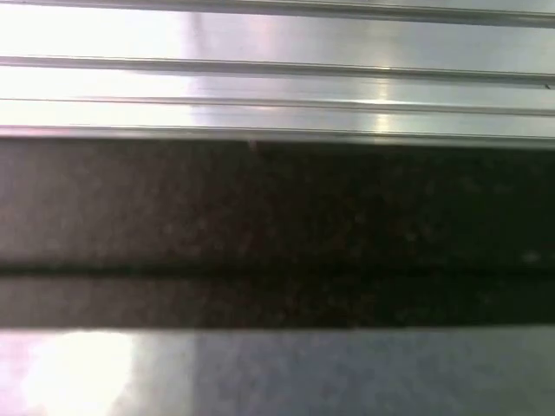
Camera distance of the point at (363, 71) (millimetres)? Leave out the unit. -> 201
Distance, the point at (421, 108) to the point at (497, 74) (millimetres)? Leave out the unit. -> 53
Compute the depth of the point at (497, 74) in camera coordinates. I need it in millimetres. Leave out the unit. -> 206
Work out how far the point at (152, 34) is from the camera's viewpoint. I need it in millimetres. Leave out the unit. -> 192
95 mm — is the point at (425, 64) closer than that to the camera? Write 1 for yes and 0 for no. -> 0
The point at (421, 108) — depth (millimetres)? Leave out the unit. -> 202
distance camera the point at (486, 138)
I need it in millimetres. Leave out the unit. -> 204
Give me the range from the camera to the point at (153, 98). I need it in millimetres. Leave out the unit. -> 192
